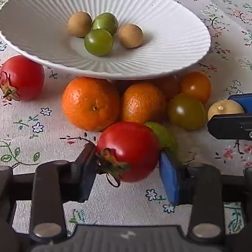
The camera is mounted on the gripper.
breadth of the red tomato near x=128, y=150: 0.035 meters
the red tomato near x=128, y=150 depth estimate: 0.141 meters
